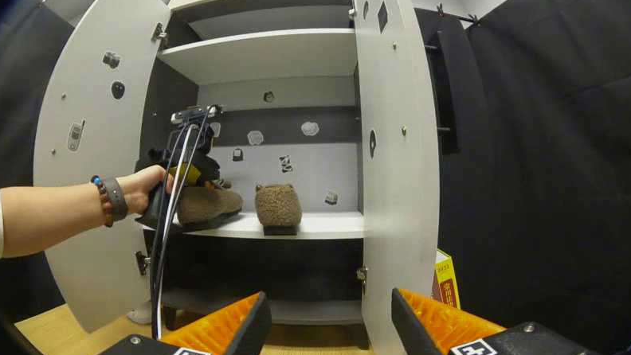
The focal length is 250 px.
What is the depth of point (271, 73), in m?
0.691
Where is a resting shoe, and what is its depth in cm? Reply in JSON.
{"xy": [278, 204], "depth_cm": 40.2}
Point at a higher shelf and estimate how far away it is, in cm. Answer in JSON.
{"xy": [259, 52], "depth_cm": 54.7}
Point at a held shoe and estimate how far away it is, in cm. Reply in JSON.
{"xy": [209, 205], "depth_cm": 42.4}
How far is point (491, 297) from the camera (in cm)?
75.5
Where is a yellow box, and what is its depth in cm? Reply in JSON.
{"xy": [446, 280], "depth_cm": 46.6}
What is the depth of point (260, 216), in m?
0.406
